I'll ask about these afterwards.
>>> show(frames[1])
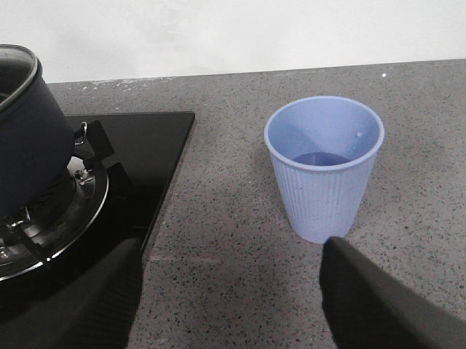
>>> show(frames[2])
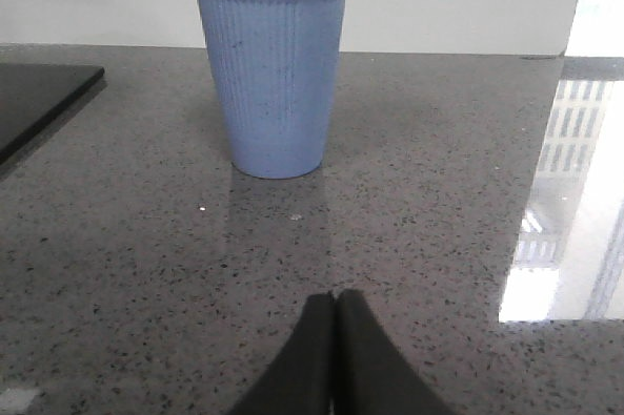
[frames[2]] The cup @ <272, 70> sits 17.6 cm from the gripper's fingertips.
